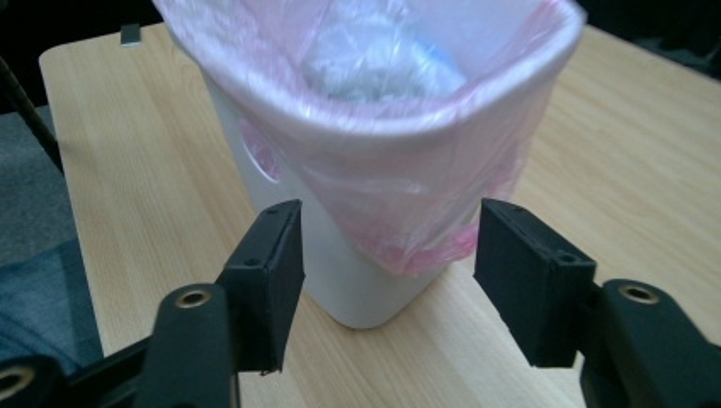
I need to know which of the surface at x=320, y=371 and the bin at x=340, y=274 is farther from the camera. Tell me briefly. Probably the surface at x=320, y=371.
Estimate depth: the surface at x=579, y=162. In centimetres, please. Tell me briefly. Roughly 31.2 cm.
distance camera the surface at x=609, y=327
In centimetres, please. Tell me briefly. Roughly 6.4 cm.
Need depth of the surface at x=657, y=90 from the camera. In centimetres, please. Tell me briefly. It's roughly 38.3 cm from the lens.
